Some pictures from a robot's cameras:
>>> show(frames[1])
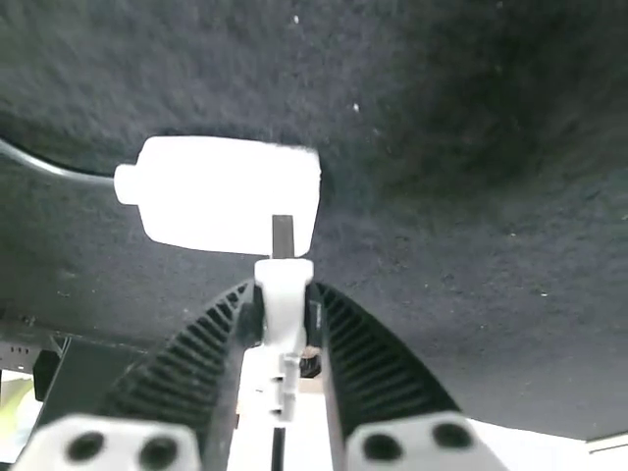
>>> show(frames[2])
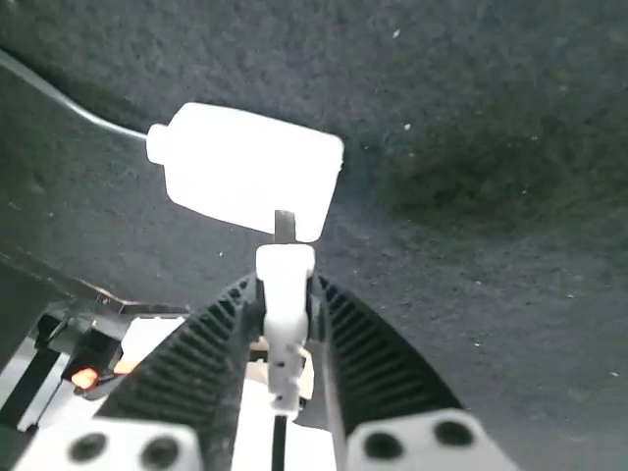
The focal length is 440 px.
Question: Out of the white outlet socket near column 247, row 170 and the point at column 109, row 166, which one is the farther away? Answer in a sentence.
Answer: The point at column 109, row 166 is further.

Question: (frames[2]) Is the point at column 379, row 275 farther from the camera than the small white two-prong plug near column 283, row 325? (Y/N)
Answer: Y

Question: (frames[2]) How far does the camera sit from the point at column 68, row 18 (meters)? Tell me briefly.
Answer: Around 0.121m.

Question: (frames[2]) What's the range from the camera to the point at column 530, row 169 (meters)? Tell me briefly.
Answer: Approximately 0.126m.

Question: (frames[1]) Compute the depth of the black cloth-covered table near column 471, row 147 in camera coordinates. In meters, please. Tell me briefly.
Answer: Around 0.118m.

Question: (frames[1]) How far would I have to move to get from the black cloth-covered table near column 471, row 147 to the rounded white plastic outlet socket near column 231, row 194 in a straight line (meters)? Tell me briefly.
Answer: roughly 0.066m

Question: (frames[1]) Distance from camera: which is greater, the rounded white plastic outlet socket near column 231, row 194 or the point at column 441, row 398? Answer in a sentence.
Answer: I think the rounded white plastic outlet socket near column 231, row 194.

